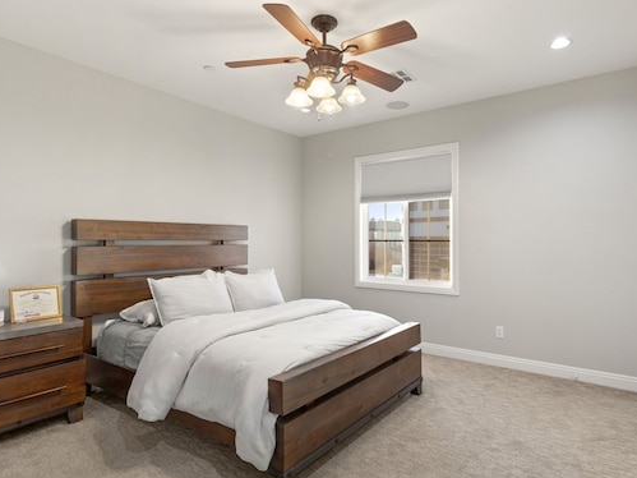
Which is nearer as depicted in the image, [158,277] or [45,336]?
[45,336]

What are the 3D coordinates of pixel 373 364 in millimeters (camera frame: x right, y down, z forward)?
(374, 847, 2673)

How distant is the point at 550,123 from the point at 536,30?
118cm

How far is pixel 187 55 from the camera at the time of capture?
3.29 meters

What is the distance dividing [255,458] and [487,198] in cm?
324

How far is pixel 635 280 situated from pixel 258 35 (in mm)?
3557

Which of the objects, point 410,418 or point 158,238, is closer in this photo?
point 410,418

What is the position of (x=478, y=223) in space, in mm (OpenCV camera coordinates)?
(1656, -164, 4071)

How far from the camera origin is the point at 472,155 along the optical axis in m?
4.11

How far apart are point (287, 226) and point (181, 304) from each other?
7.71ft

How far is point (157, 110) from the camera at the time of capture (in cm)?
403

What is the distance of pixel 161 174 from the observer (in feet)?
13.3

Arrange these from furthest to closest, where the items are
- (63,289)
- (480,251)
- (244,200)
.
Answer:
(244,200) → (480,251) → (63,289)

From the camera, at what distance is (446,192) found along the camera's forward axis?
4.35 m

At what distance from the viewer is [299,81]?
103 inches

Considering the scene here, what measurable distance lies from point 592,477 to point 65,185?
413 cm

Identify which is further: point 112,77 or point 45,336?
point 112,77

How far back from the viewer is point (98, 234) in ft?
11.5

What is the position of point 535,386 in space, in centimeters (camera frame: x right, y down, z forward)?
(189, 129, 335)

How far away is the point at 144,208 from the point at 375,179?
2574 millimetres

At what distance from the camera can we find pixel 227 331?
2.67 metres

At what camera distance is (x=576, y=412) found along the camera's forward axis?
283 cm

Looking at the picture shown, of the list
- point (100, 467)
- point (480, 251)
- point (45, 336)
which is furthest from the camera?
point (480, 251)
